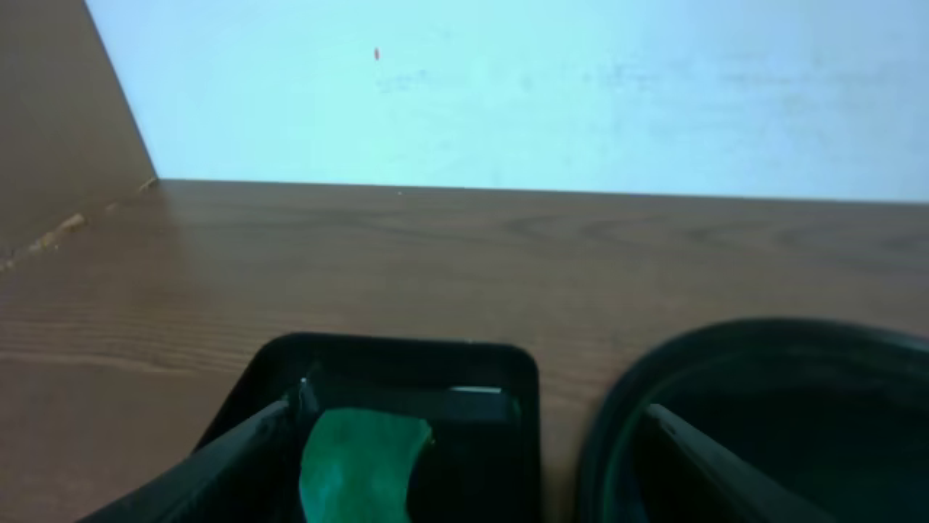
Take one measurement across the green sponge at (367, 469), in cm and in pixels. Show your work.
True span ≈ 6.1 cm
Opposite edges: (302, 461), (410, 475)
Span in pixels = √((410 − 302)² + (475 − 461)²) = 109 px
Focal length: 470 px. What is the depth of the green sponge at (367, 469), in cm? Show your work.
Depth = focal length × true span / span in pixels = 470 × 6.1 / 109 = 26.3 cm
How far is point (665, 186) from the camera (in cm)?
58.9
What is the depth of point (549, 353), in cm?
36.7
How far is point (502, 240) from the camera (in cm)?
51.3
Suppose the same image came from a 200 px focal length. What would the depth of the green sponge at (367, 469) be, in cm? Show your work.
Depth = focal length × true span / span in pixels = 200 × 6.1 / 109 = 11.2 cm
